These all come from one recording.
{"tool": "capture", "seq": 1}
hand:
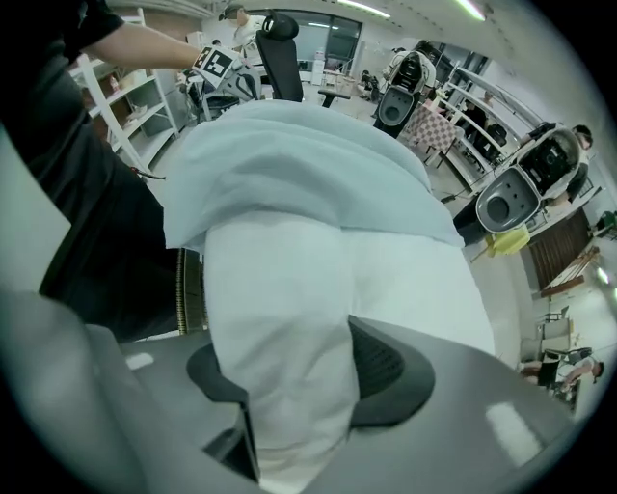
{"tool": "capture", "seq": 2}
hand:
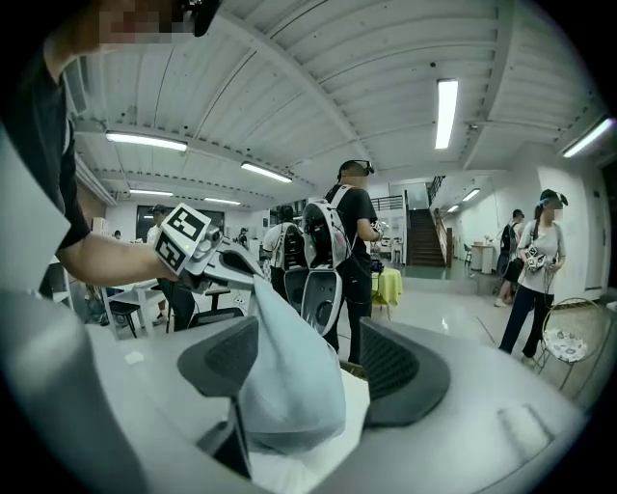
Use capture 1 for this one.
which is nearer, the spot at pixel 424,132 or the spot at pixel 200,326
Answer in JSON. {"result": "spot at pixel 200,326"}
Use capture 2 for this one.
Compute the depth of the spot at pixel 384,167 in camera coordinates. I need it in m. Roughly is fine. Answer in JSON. {"result_m": 2.9}
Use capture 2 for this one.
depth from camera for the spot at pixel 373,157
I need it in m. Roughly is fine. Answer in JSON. {"result_m": 2.6}
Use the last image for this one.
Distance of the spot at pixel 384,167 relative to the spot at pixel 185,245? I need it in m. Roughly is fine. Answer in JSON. {"result_m": 3.9}
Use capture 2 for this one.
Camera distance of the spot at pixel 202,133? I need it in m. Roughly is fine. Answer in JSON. {"result_m": 1.6}
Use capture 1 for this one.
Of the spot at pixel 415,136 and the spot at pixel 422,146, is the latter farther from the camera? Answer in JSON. {"result": true}
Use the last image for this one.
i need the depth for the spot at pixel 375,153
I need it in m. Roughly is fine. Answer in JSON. {"result_m": 2.4}
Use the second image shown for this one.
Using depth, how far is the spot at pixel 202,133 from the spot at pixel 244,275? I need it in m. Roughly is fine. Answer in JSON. {"result_m": 2.8}
